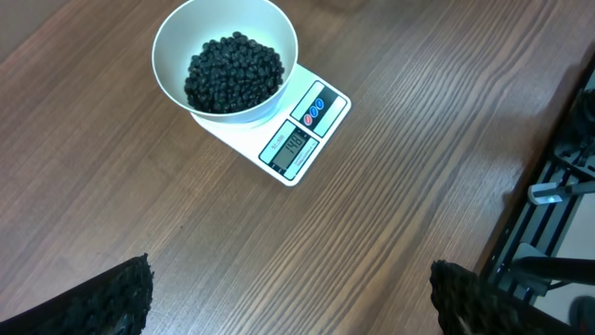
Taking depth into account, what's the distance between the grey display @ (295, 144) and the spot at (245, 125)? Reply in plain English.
About 7.0 centimetres apart.
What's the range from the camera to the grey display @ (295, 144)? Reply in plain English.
About 40.5 centimetres.
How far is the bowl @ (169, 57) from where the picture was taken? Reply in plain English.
36.8 centimetres, roughly.
